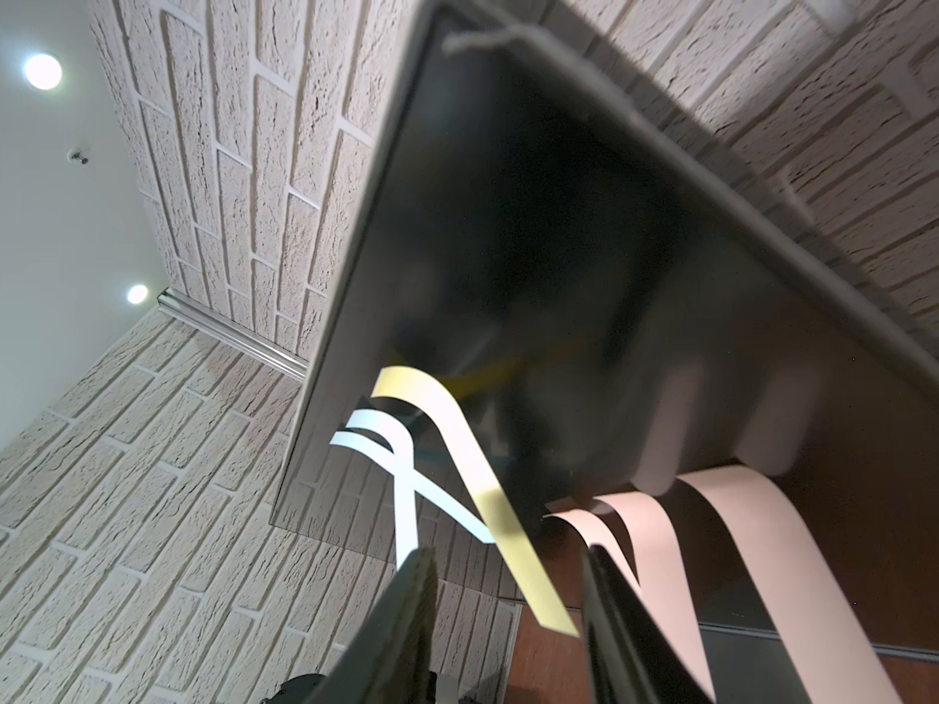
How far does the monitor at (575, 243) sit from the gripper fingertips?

2.9 inches

